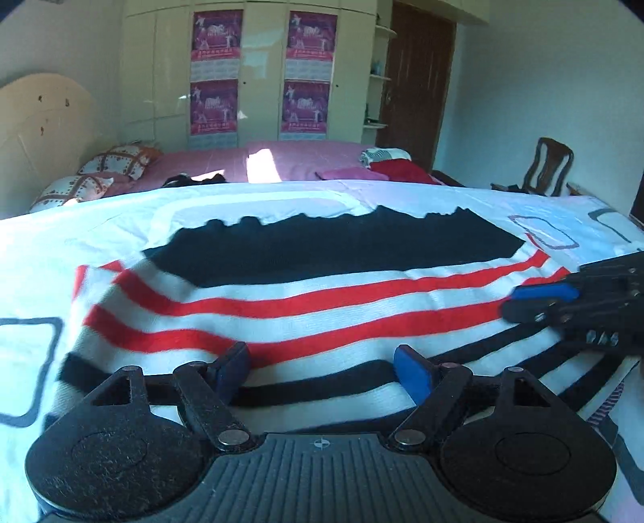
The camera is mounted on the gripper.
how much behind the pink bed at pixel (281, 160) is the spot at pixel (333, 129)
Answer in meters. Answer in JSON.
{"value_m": 1.04}
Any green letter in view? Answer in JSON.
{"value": false}
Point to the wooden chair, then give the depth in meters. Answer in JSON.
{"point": [547, 165], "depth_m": 1.85}
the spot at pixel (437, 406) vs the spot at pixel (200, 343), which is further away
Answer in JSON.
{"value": "spot at pixel (200, 343)"}
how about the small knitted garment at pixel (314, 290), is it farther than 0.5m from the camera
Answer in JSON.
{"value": false}
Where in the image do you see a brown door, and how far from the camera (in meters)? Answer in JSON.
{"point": [418, 76], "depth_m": 2.62}
